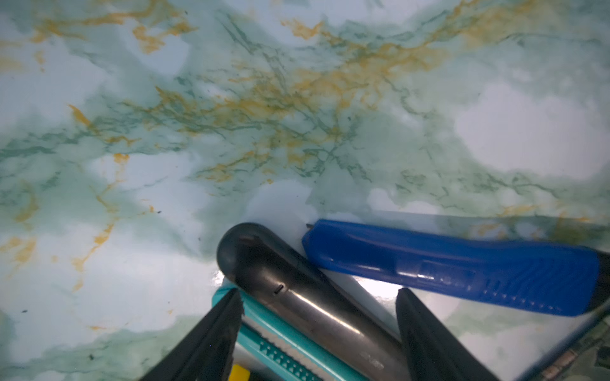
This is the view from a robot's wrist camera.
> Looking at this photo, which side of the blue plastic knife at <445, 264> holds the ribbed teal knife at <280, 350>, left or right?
Left.
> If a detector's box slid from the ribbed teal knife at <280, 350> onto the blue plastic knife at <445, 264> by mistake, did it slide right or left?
Right.
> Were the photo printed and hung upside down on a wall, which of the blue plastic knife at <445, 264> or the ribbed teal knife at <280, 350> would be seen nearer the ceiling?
The ribbed teal knife.
